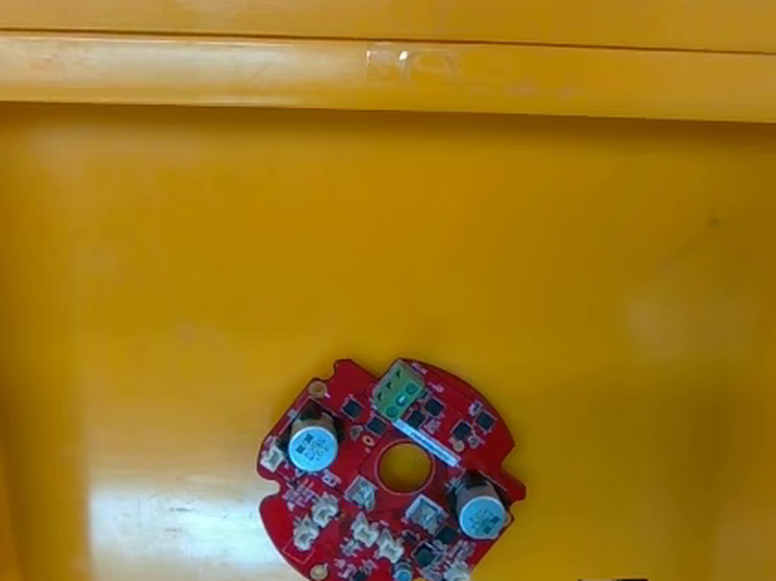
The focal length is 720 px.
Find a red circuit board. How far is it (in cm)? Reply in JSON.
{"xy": [457, 429], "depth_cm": 25.3}
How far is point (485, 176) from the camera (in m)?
0.232
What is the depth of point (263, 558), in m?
0.273
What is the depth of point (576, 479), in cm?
26.6
